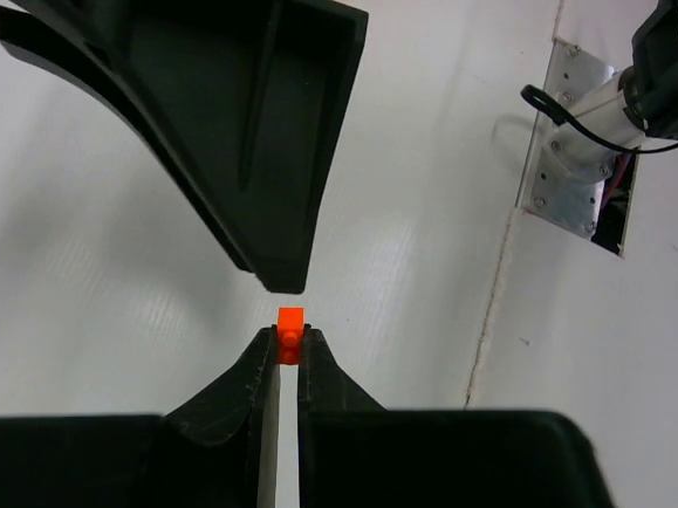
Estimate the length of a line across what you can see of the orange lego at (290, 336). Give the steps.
Physical size ≈ 1.7 cm
Edge pixels: (290, 308), (290, 364)
Size in the image = 364 − 308 = 56 px
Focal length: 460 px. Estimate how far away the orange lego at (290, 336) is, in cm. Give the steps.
Distance from the camera = focal length × physical size ÷ size in the image = 460 × 1.7 ÷ 56 = 14.0 cm
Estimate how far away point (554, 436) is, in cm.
3.3
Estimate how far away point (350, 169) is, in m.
0.400
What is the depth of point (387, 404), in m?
0.375
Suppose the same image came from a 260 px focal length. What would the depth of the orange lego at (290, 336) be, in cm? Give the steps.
Distance from the camera = focal length × physical size ÷ size in the image = 260 × 1.7 ÷ 56 = 7.9 cm
